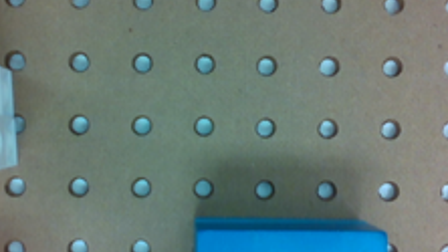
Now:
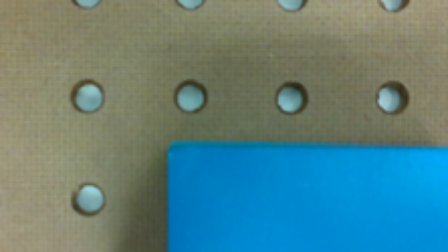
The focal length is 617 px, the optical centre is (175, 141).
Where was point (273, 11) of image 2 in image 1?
[254, 137]
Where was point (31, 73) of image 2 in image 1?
[108, 174]
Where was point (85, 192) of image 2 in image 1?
[138, 244]
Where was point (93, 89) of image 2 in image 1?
[144, 182]
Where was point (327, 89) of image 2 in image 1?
[287, 185]
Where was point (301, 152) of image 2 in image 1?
[263, 233]
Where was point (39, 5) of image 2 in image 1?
[114, 133]
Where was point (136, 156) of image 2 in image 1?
[169, 224]
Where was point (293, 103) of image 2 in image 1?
[266, 192]
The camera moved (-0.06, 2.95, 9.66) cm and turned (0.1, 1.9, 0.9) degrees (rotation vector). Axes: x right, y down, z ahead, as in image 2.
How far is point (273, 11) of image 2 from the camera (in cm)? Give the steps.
Same point in image 1: (254, 137)
Lens distortion: small
Corrected for the turn = (254, 137) rotated by (-0.1, -1.9, -0.9) degrees = (233, 137)
Shift in y = 137 - 11 = 126 px
Pixels from centre = 137 - 141 = -4 px
Depth = (focal length × move down - pixels from centre × move ahead) / shift = (617 × 2.95 - (-4) × 9.66) / 126 = (1820.15 - (-38.64)) / 126 = 1858.79 / 126 = 14.8 cm
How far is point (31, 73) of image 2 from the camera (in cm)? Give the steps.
Same point in image 1: (108, 174)
Lens distortion: small
Corrected for the turn = (108, 174) rotated by (-0.1, -1.9, -0.9) degrees = (88, 176)
Shift in y = 176 - 73 = 103 px
Pixels from centre = 176 - 141 = 35 px
Depth = (focal length × move down - pixels from centre × move ahead) / shift = (617 × 2.95 - 35 × 9.66) / 103 = (1820.15 - 338.1) / 103 = 1482.05 / 103 = 14.4 cm
